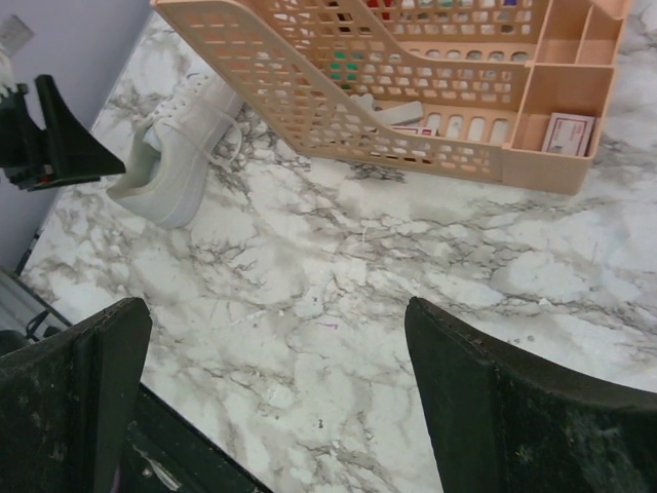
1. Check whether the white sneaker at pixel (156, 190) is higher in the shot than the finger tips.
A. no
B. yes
B.
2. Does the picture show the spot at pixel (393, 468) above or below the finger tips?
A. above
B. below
B.
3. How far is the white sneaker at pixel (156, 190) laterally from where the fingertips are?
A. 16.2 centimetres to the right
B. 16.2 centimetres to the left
B.
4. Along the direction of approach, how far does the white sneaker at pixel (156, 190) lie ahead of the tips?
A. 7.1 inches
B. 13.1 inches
B.
